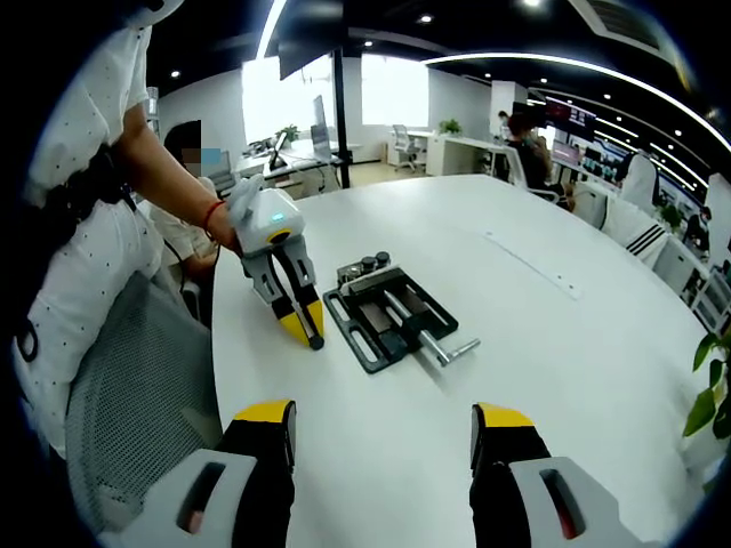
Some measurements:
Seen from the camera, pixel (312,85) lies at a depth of 119 inches.
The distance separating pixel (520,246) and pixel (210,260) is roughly 39 inches.
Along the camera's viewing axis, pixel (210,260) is 30 inches out.
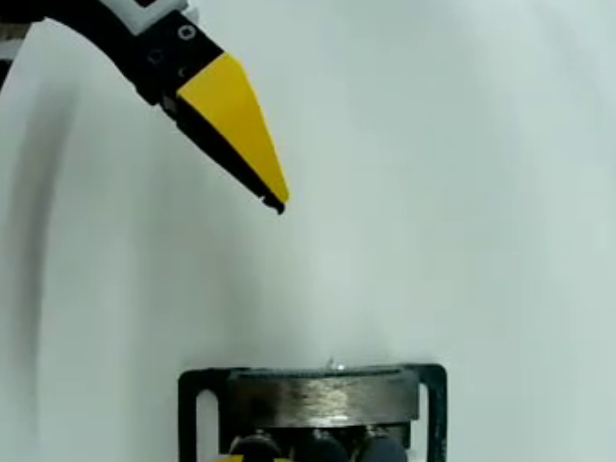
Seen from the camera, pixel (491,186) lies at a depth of 9 inches.
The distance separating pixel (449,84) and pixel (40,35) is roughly 14 inches.
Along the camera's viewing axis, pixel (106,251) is 8 inches out.
